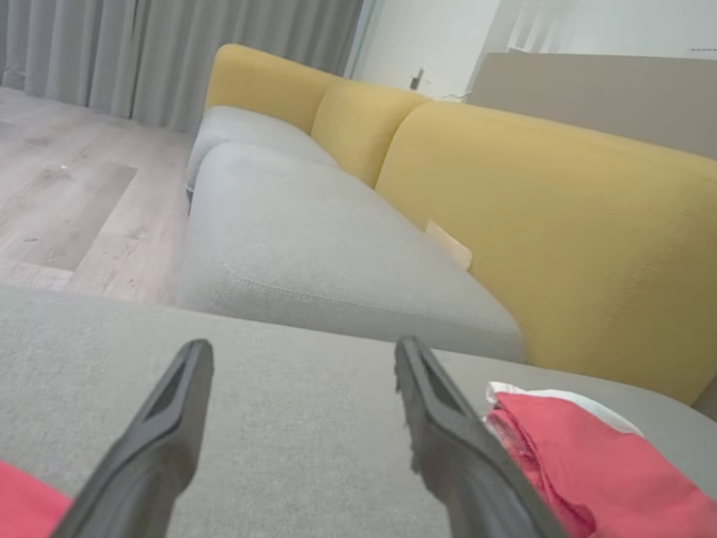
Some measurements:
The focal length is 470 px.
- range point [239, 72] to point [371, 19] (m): 1.10
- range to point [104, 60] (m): 3.17
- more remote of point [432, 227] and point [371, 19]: point [371, 19]
